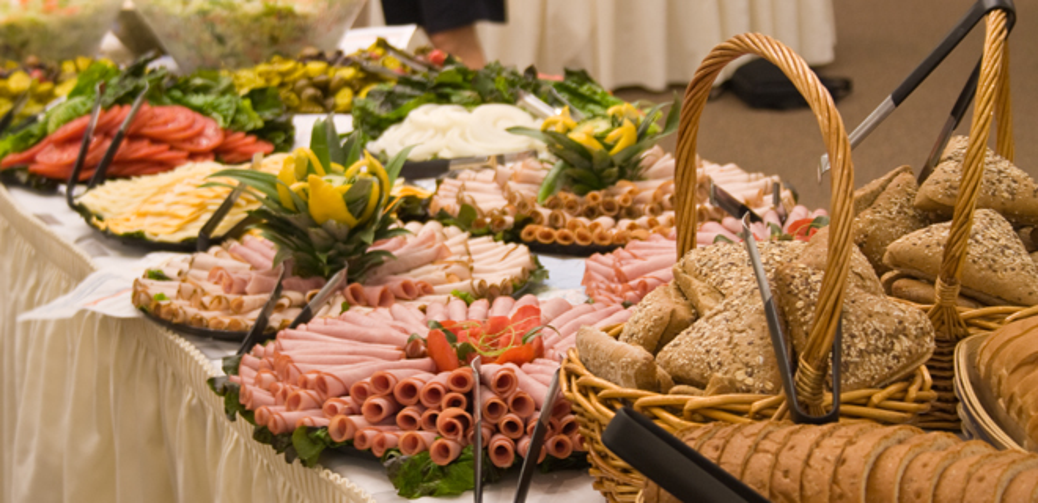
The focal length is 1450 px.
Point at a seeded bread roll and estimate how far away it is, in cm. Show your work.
Pixel: (864, 329)
Opposite edges: (776, 286), (923, 362)
Span in the image = √((923 - 776)² + (362 - 286)²) = 165 px
Actual span ≈ 12.4 cm
Distance from the camera = focal length · actual span / span in the image = 1450 · 12.4 / 165 = 109.0 cm
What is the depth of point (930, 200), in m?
1.27
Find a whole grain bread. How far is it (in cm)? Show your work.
Pixel: (889, 219)
Opposite edges: (865, 257), (914, 176)
Span in the image = √((914 - 865)² + (257 - 176)²) = 95 px
Actual span ≈ 8.5 cm
Distance from the camera = focal length · actual span / span in the image = 1450 · 8.5 / 95 = 129.7 cm
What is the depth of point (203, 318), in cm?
162.8
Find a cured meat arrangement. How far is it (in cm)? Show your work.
Pixel: (415, 378)
Opposite edges: (233, 381), (623, 318)
Span in the image = √((623 - 233)² + (381 - 318)²) = 395 px
Actual span ≈ 36.9 cm
Distance from the camera = focal length · actual span / span in the image = 1450 · 36.9 / 395 = 135.5 cm
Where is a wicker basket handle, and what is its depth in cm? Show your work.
Pixel: (839, 190)
Opposite edges: (735, 36), (820, 411)
Span in the image = √((820 - 735)² + (411 - 36)²) = 385 px
Actual span ≈ 28.1 cm
Distance from the camera = focal length · actual span / span in the image = 1450 · 28.1 / 385 = 105.8 cm
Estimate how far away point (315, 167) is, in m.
1.74
